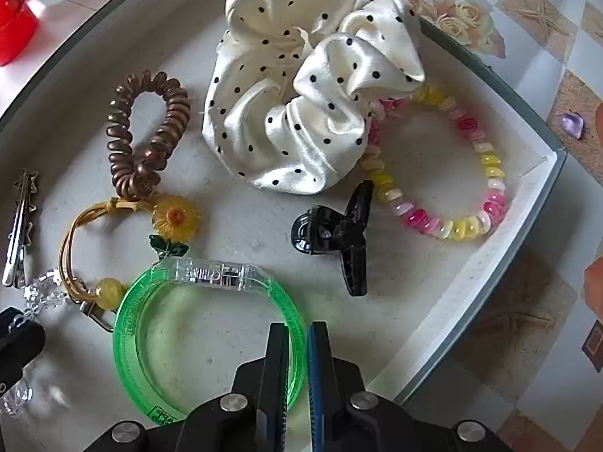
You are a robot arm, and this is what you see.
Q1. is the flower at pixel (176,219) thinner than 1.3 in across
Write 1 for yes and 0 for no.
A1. 1

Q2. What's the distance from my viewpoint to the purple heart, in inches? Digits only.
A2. 5.7

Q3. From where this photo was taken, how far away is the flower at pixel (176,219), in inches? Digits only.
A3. 5.3

